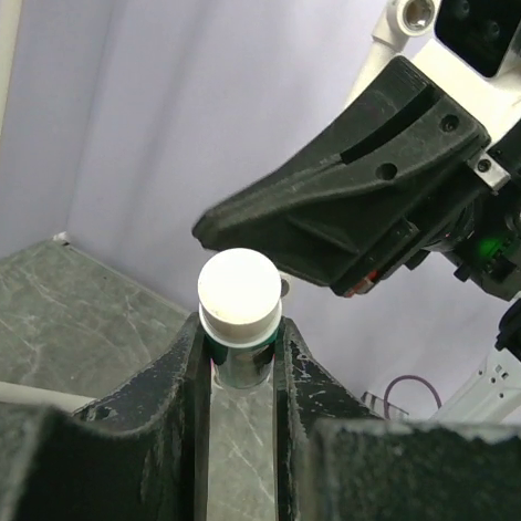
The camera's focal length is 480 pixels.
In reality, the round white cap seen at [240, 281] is 17 millimeters wide.
